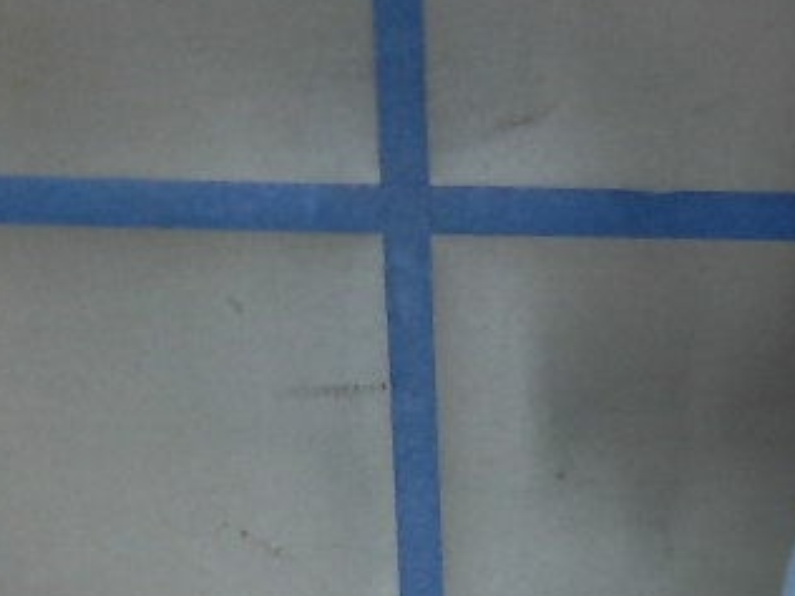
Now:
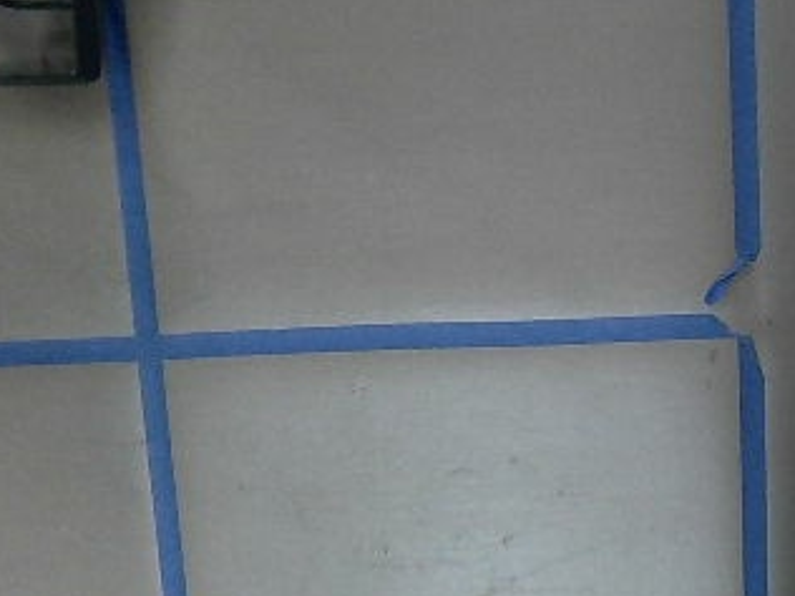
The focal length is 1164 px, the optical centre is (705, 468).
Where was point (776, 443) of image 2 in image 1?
out of view
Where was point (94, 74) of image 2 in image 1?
out of view
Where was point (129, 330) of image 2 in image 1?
[370, 171]
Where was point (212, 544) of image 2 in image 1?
[498, 572]
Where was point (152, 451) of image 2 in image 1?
[399, 403]
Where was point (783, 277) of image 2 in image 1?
out of view
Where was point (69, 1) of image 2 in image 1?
out of view
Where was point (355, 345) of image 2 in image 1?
out of view
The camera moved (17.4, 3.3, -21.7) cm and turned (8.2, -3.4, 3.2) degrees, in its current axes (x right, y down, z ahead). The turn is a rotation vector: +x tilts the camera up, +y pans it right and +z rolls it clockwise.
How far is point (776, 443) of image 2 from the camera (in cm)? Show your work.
Same point in image 1: out of view, so can't triangulate
Depth by eye ≈ 46.4 cm
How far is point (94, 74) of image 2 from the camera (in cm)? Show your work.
Same point in image 1: out of view, so can't triangulate
Depth by eye ≈ 44.4 cm
